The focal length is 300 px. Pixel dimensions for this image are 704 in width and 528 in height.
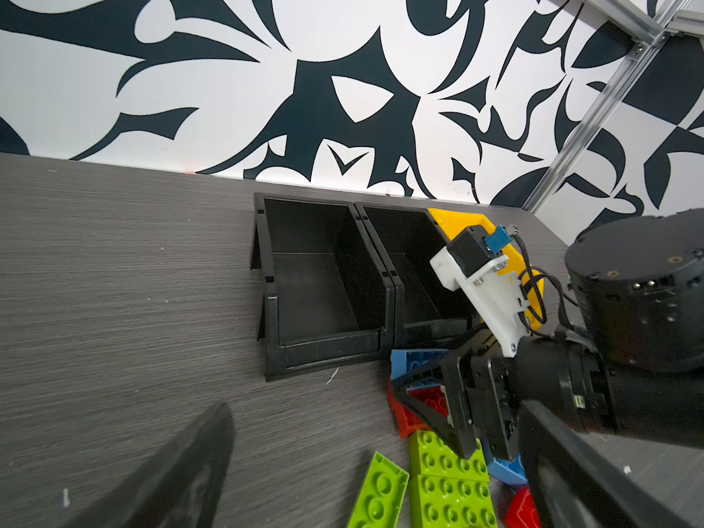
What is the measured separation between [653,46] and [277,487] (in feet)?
3.173

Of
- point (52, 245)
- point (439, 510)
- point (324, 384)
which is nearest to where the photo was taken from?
point (439, 510)

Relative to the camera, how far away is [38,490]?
20.0 centimetres

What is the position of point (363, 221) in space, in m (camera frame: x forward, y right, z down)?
(0.356, 0.015, -0.049)

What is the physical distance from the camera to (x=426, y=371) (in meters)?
0.252

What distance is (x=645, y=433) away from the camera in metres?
0.151

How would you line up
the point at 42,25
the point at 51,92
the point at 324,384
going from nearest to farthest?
the point at 324,384 < the point at 42,25 < the point at 51,92

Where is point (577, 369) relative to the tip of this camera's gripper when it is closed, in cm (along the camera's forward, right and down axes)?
(7.7, 13.2, 1.3)

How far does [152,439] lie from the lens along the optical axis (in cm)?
23.1

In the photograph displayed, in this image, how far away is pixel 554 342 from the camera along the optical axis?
195 millimetres

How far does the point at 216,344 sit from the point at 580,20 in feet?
2.637

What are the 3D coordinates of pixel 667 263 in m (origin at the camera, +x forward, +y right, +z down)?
(0.124, 0.142, 0.000)

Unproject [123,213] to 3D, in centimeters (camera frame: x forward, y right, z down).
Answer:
(37.8, -27.8, -5.9)

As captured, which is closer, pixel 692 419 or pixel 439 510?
pixel 692 419

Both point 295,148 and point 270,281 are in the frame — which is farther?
point 295,148

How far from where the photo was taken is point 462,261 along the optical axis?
0.232 m

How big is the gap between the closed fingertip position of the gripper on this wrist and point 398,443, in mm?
212

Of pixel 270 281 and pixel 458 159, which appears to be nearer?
pixel 270 281

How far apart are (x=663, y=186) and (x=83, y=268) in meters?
0.959

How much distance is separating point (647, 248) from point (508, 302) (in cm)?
10.0

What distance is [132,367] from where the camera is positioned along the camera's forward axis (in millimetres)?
261

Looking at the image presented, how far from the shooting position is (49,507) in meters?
0.196

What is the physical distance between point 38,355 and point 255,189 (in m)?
0.314

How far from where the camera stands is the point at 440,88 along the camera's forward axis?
53.3 centimetres

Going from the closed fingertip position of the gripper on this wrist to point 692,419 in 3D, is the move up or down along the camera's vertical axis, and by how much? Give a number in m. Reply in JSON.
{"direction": "down", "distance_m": 0.023}

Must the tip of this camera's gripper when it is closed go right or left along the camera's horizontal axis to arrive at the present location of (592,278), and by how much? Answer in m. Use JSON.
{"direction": "right", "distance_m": 0.115}

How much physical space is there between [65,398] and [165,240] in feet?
0.584
